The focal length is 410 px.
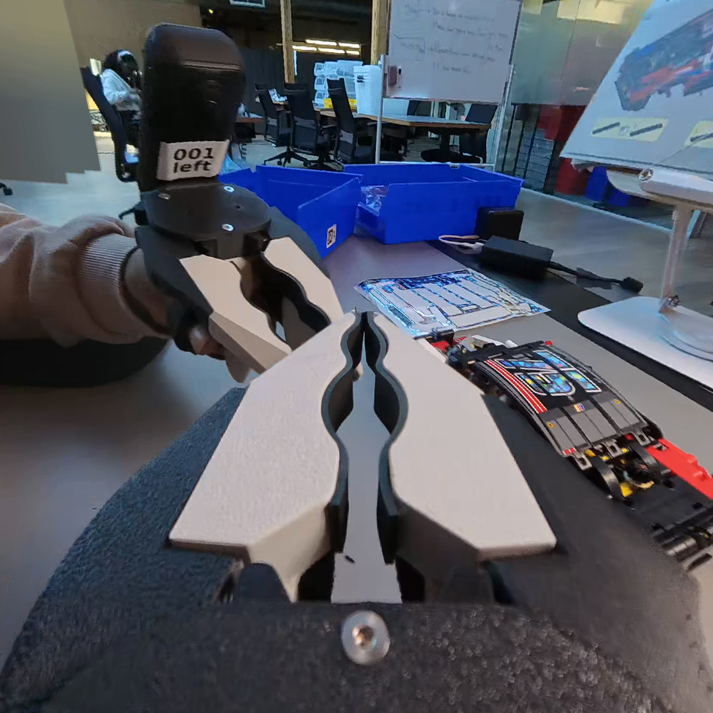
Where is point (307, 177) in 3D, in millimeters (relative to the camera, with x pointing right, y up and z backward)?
(-88, 324, -737)

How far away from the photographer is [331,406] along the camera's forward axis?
3.79 inches

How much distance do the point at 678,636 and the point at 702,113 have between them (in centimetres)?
51.3

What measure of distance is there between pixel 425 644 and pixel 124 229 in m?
0.351

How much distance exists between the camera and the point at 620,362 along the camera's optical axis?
409mm

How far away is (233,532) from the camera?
0.217 ft

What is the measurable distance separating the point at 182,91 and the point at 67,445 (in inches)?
9.81

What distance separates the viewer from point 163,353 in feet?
1.332

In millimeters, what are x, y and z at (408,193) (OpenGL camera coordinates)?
(87, 271, -671)

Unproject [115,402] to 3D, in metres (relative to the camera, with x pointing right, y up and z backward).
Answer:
(-0.197, -0.037, -0.340)

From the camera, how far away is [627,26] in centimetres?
361.0

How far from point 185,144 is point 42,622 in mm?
232

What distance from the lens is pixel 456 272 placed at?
2.006ft

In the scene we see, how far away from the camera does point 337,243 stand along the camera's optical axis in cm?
69.6

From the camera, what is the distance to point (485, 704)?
4.4 cm

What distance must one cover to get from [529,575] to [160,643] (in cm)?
5.0

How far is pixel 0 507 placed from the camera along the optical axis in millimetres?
255

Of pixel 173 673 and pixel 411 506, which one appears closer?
pixel 173 673

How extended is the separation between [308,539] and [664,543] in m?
0.202
